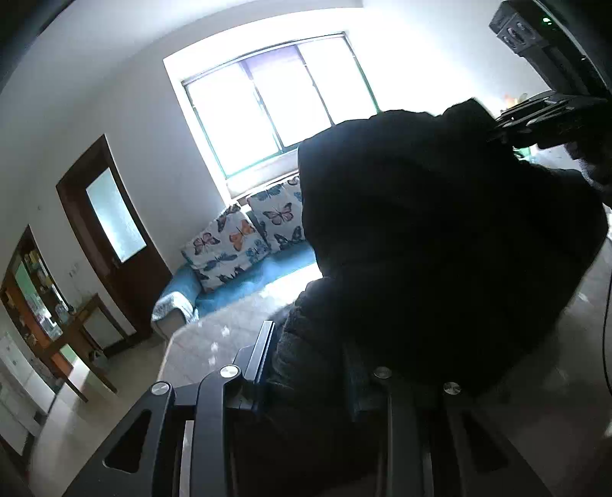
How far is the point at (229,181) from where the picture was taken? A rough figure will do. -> 96 inches.
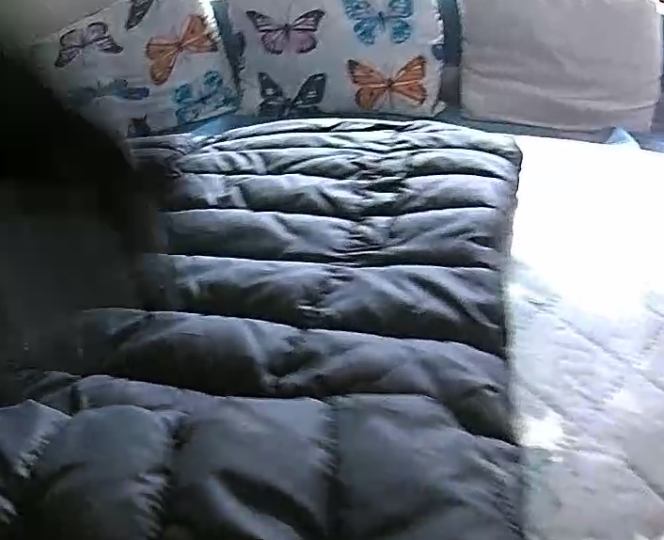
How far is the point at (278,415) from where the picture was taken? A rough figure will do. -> 7 inches.
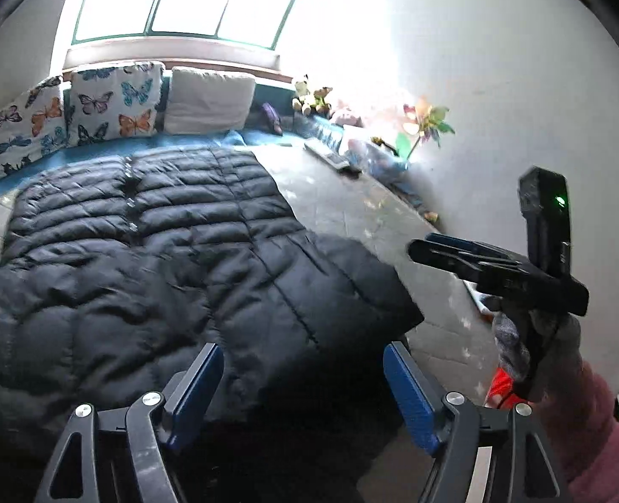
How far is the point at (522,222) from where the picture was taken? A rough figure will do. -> 44 inches.
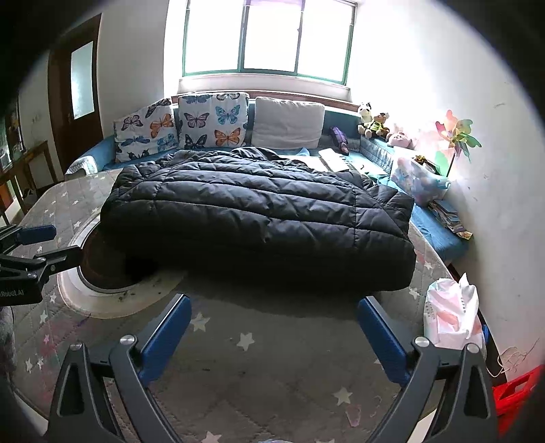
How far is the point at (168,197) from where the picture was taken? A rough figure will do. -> 10 inches.
